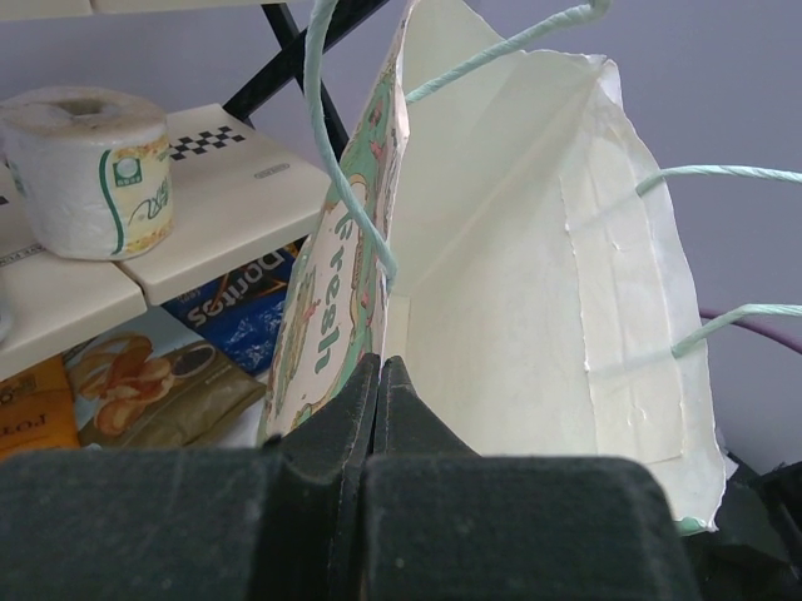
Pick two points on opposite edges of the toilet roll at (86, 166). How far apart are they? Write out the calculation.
Actual span ~ 12.5 cm
Edge pixels: (81, 88), (92, 258)
Span in pixels = sqrt((92 - 81)**2 + (258 - 88)**2) = 170 px
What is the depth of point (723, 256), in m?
0.619
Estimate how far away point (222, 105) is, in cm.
59.1
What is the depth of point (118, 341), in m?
0.510
